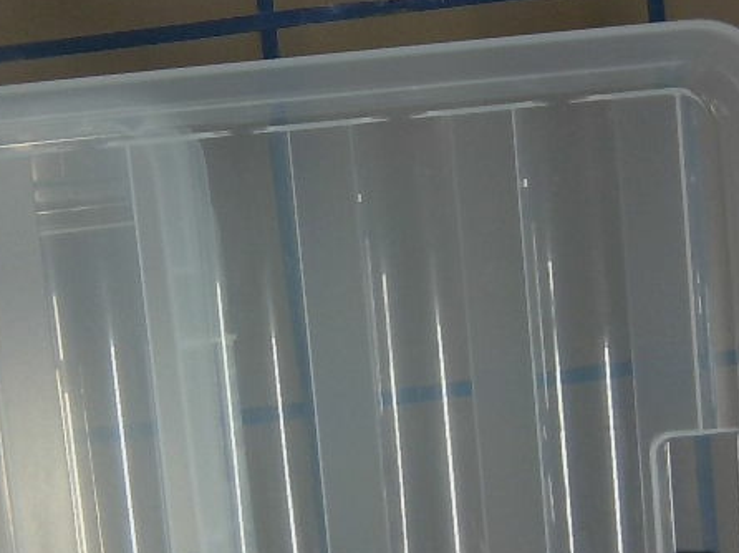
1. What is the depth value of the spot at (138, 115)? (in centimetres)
The spot at (138, 115) sits about 28.5 centimetres away.
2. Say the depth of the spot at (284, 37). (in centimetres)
I'd say 47.1 centimetres.
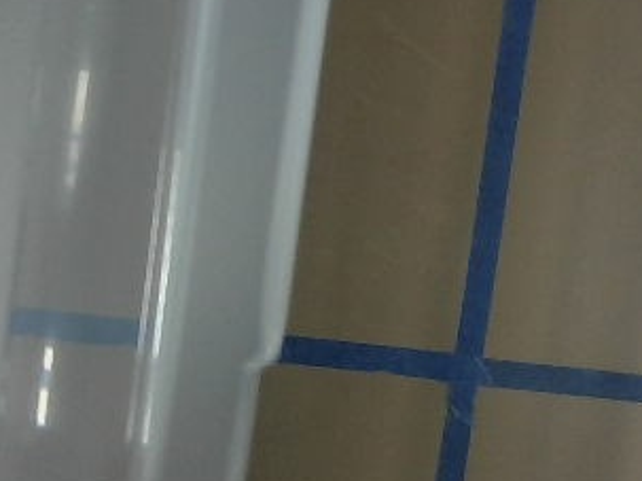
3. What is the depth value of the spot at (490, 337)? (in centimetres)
The spot at (490, 337) sits about 34.2 centimetres away.
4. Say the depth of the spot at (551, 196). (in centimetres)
I'd say 33.2 centimetres.
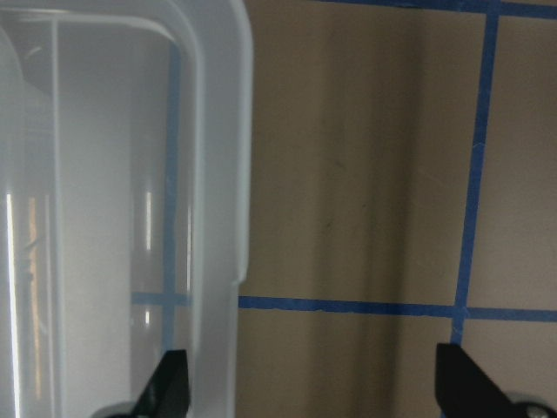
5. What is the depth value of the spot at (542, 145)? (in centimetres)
The spot at (542, 145) sits about 31.9 centimetres away.
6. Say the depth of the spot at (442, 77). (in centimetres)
I'd say 31.0 centimetres.
